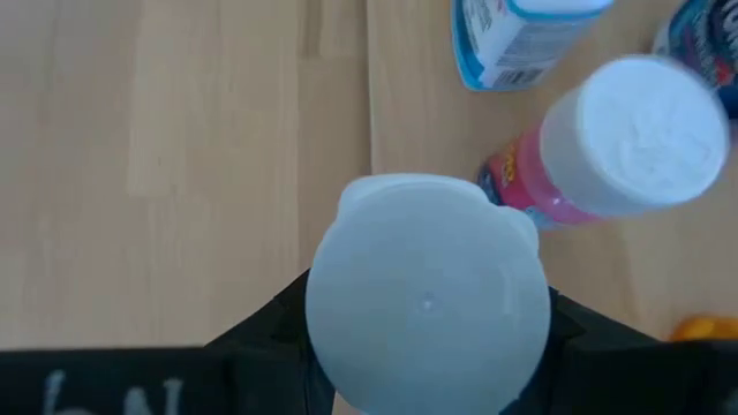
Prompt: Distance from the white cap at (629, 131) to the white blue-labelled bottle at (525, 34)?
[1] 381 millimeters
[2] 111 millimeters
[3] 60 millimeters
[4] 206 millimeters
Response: [3]

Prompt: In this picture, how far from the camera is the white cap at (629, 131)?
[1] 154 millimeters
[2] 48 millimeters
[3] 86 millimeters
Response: [3]

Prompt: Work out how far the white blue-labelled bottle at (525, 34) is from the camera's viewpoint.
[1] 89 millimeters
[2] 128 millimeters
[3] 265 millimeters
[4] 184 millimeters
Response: [2]

